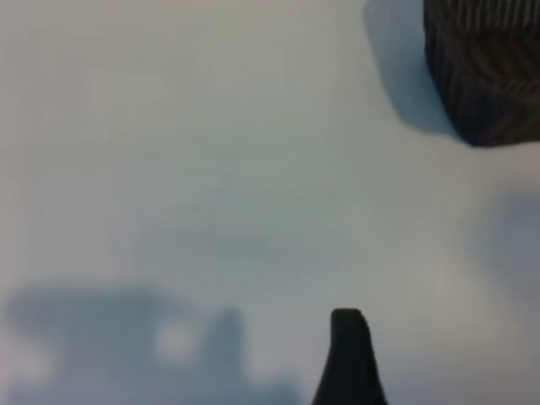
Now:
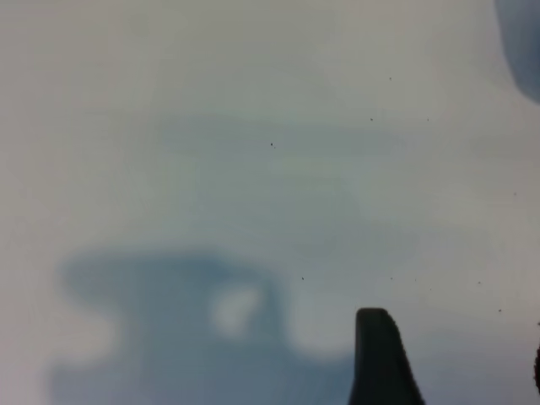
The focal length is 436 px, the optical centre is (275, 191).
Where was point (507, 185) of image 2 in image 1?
[403, 202]
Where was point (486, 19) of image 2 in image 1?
[368, 58]
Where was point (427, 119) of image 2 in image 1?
[331, 156]
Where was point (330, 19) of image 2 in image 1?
[236, 78]
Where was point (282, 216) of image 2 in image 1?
[221, 266]
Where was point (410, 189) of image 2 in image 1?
[326, 220]
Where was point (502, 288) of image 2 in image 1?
[410, 291]
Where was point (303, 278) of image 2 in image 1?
[248, 318]
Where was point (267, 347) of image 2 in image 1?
[227, 384]
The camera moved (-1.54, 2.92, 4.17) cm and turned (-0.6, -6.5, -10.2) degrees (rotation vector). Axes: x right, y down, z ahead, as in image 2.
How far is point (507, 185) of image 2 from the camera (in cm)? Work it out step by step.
Same point in image 1: (403, 202)
Lens distortion: small
Without the rotation = (403, 202) rotated by (0.6, 6.5, 10.2) degrees = (455, 226)
Parallax in x = 455 - 507 = -52 px
Pixels from centre = 455 - 275 = 180 px
Depth = (focal length · move right - pixels from centre · move ahead) / parallax = (436 · (-1.54) - 180 · 4.17) / (-52) = (-671.44 - 750.6) / (-52) = -1422.04 / (-52) = 27.3 cm
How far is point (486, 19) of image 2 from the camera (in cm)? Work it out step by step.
Same point in image 1: (368, 58)
Lens distortion: small
Without the rotation = (368, 58) rotated by (0.6, 6.5, 10.2) degrees = (445, 72)
Parallax in y = 72 - 19 = 53 px
Pixels from centre = 72 - 191 = -119 px
Depth = (focal length · move down - pixels from centre · move ahead) / parallax = (436 · 2.92 - (-119) · 4.17) / 53 = (1273.12 - (-496.23)) / 53 = 1769.35 / 53 = 33.4 cm
